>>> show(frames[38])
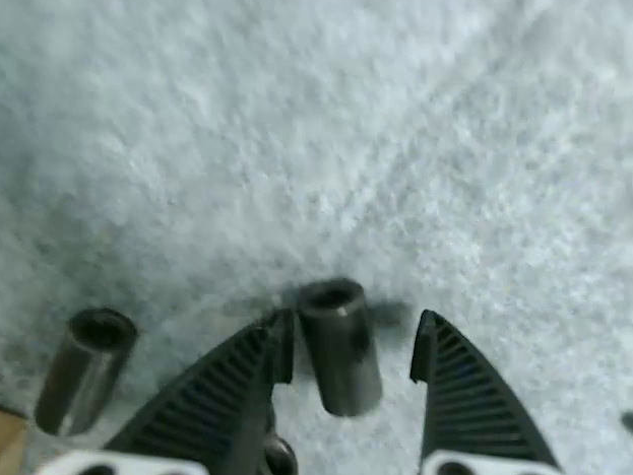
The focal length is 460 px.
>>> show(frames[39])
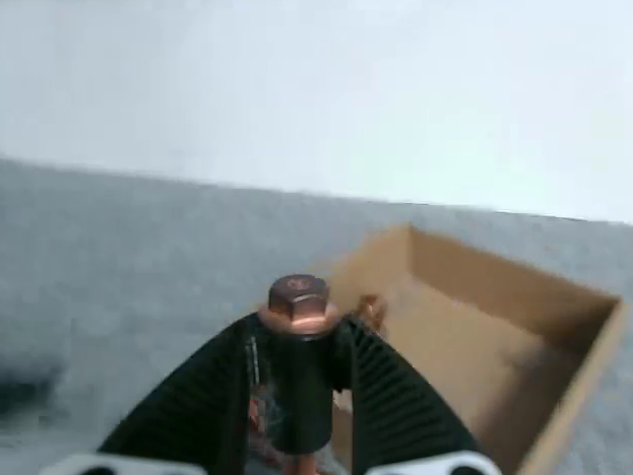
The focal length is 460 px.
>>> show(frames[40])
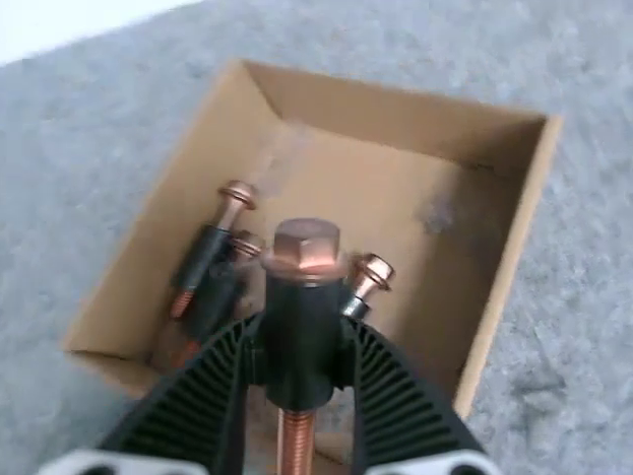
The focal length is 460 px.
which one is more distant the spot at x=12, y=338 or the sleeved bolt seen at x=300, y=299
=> the spot at x=12, y=338
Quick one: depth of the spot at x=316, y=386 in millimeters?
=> 114 mm
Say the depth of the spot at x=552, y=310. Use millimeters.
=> 200 mm
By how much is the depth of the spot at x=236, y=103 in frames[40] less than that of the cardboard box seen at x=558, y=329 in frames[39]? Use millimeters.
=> 44 mm
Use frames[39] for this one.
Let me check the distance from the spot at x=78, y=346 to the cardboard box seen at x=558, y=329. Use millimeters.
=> 321 mm
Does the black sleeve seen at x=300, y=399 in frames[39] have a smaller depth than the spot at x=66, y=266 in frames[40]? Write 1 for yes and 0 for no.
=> 1
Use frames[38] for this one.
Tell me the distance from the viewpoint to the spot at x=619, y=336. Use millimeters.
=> 125 mm
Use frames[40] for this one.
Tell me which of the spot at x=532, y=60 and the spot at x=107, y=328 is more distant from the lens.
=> the spot at x=532, y=60
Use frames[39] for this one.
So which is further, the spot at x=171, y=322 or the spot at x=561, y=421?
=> the spot at x=171, y=322
